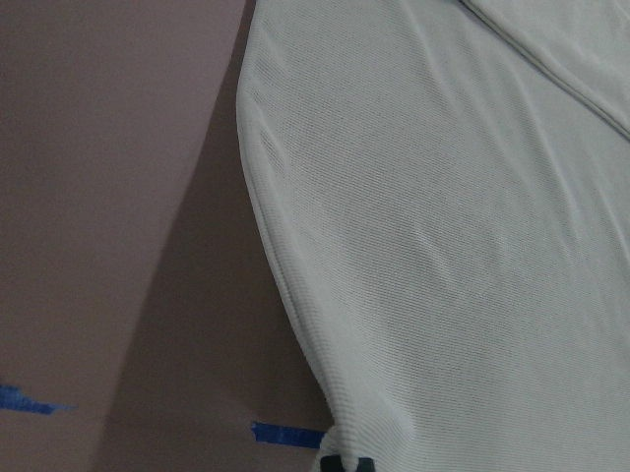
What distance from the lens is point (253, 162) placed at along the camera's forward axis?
0.886ft

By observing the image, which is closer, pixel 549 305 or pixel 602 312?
pixel 549 305

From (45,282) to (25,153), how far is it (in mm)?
64

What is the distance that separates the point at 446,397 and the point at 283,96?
228 mm

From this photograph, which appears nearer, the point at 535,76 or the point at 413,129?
the point at 413,129

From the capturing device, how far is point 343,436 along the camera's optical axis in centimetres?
18.4

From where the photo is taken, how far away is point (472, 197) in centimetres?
34.8

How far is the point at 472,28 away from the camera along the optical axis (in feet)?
1.208

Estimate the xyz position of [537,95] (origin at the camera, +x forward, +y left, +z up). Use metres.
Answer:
(0.396, -0.193, 0.124)

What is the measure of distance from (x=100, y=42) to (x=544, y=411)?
394mm

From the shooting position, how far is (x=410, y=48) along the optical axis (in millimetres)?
337

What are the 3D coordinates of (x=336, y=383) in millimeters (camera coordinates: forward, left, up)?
(193, -9, -61)

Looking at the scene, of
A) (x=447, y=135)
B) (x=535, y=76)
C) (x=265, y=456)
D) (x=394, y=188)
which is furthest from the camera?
(x=535, y=76)

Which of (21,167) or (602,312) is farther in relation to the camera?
(602,312)

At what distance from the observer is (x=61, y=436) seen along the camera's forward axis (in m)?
0.215

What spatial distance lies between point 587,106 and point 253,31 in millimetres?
325

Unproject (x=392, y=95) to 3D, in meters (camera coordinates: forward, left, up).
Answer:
(0.324, -0.054, 0.101)

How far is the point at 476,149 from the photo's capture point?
355 millimetres

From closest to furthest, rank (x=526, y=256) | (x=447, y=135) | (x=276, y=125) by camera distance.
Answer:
1. (x=276, y=125)
2. (x=447, y=135)
3. (x=526, y=256)

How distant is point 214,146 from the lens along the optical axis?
26.3 centimetres

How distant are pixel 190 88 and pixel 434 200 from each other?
0.182 metres

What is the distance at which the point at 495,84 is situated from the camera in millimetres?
373
